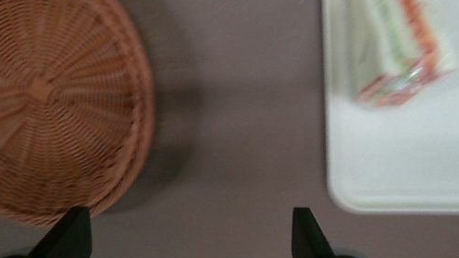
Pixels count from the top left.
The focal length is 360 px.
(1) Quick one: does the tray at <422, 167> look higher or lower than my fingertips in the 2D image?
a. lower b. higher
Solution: b.
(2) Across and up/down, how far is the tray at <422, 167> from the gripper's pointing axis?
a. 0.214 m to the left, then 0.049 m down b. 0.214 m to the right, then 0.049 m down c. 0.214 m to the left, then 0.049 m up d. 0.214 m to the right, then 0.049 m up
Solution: b.
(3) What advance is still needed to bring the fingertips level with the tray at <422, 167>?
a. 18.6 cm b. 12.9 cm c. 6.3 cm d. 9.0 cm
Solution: a.
